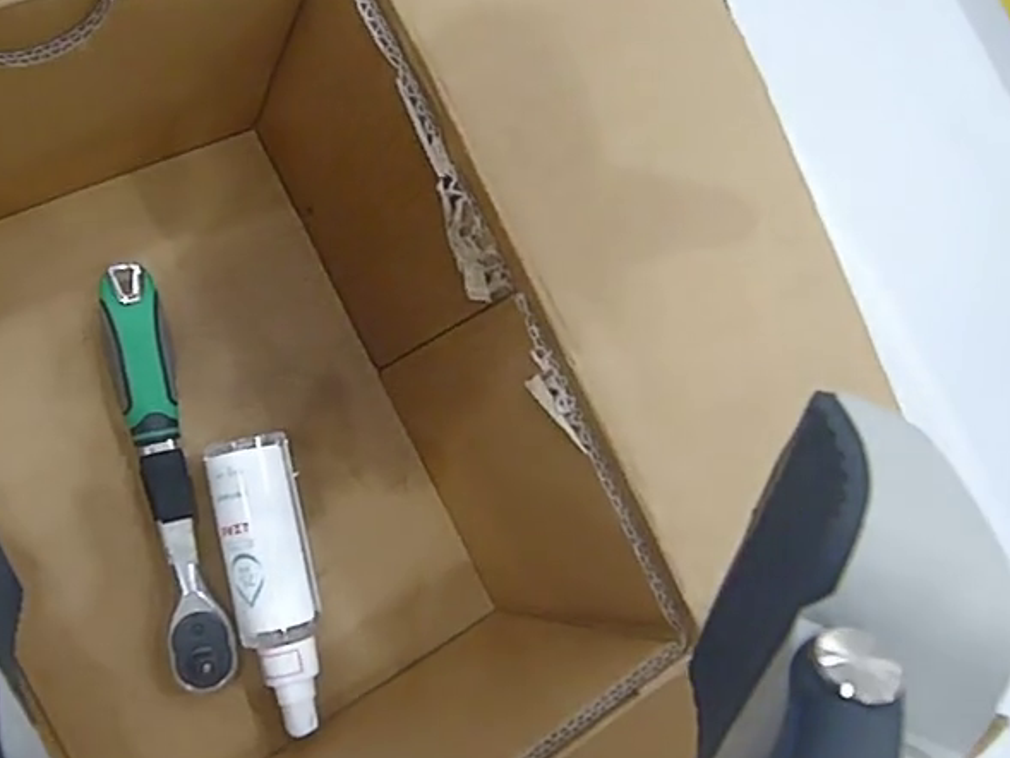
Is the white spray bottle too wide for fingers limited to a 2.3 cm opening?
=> Yep.
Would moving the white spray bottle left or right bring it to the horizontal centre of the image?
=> Right.
